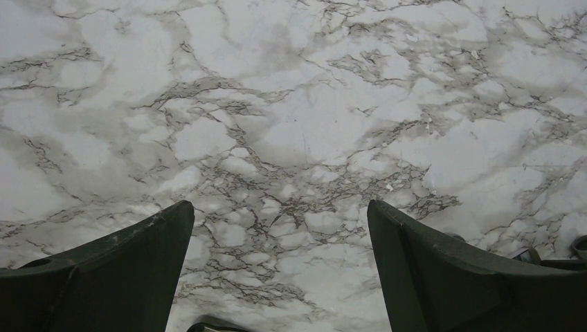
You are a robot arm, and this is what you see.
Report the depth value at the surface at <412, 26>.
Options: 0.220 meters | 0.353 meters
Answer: 0.353 meters
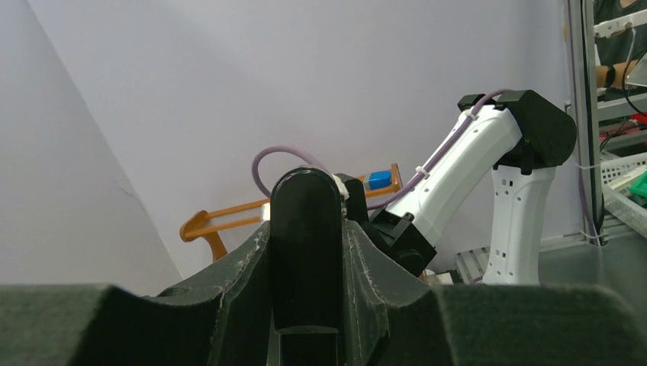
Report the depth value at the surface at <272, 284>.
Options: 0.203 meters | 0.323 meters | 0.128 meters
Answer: 0.128 meters
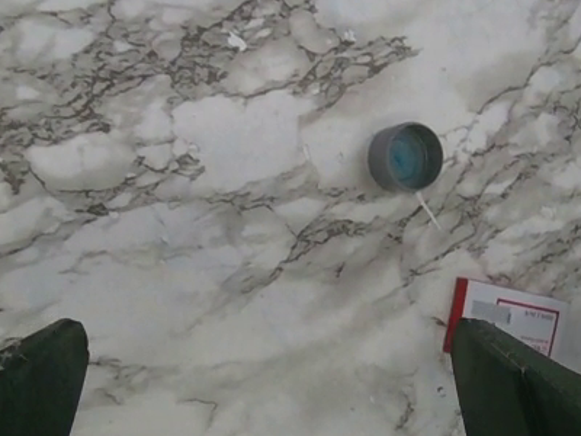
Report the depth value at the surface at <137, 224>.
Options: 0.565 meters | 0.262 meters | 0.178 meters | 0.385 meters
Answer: 0.262 meters
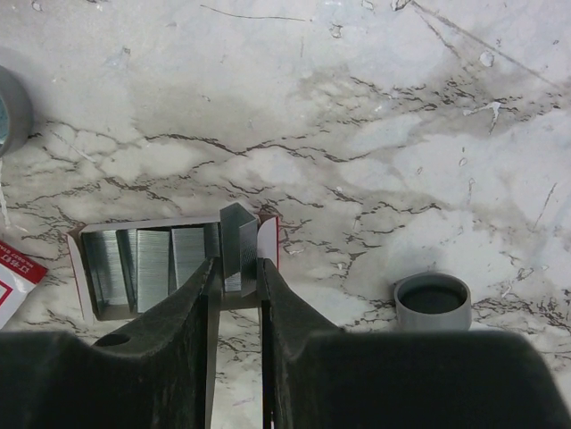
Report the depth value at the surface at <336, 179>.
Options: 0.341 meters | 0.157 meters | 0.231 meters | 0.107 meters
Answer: 0.157 meters
